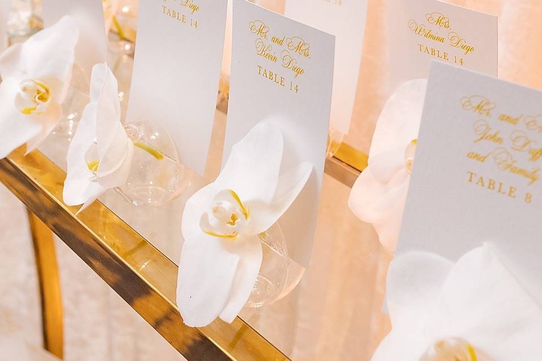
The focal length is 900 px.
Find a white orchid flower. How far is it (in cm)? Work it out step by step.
Location: (234, 227)
Edges: (190, 325), (276, 127)
Size in the image = sqrt((276 - 190)^2 + (325 - 127)^2) = 216 px
Physical size ≈ 10.7 cm
Distance = focal length * physical size / size in the image = 900 * 10.7 / 216 = 44.6 cm
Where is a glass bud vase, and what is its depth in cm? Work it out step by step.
Location: (152, 167)
Edges: (149, 123), (157, 205)
Size in the image = sqrt((157 - 149)^2 + (205 - 123)^2) = 82 px
Physical size ≈ 5.0 cm
Distance = focal length * physical size / size in the image = 900 * 5.0 / 82 = 54.9 cm
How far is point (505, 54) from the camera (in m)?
0.586
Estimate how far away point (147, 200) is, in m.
0.552
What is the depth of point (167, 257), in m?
0.509
